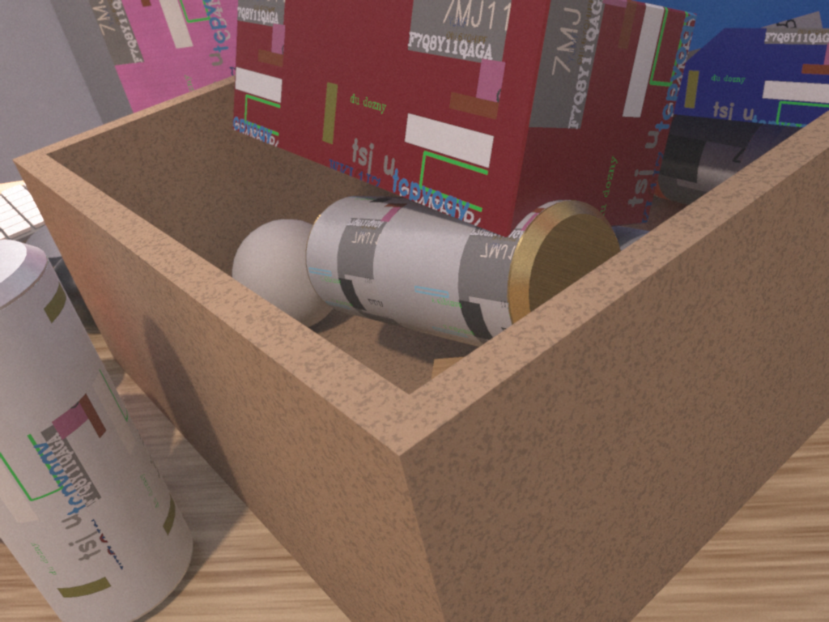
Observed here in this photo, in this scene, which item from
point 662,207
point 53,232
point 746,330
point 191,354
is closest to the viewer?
point 746,330

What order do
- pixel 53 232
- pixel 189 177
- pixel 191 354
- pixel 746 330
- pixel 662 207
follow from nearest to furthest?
pixel 746 330 < pixel 191 354 < pixel 53 232 < pixel 189 177 < pixel 662 207

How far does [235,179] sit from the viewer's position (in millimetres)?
417

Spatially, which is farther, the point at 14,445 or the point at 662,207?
the point at 662,207

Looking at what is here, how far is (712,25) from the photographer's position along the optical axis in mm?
324

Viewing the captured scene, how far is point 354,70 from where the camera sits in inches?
11.09

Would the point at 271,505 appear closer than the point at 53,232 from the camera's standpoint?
Yes

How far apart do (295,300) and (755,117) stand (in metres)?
0.223

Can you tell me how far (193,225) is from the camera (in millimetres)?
411

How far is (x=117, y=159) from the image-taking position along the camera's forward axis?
374mm

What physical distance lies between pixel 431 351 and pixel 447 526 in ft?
0.684

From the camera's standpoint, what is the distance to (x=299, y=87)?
312 millimetres

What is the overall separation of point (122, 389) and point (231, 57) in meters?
0.257

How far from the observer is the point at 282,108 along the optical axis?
1.063 feet

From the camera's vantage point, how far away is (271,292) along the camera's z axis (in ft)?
1.216

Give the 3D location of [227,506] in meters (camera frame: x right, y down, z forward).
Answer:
(-0.077, 0.080, 0.310)

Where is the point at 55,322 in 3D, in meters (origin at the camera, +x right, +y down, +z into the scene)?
(-0.105, 0.003, 0.222)

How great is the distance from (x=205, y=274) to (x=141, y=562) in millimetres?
110

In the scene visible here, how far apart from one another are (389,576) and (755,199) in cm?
13.4

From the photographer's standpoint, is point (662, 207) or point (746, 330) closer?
point (746, 330)

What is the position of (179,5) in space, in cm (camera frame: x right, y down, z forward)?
(-16.1, -20.9, 51.8)

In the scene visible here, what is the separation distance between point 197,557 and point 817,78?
0.304 metres

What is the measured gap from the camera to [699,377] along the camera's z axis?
0.210 metres
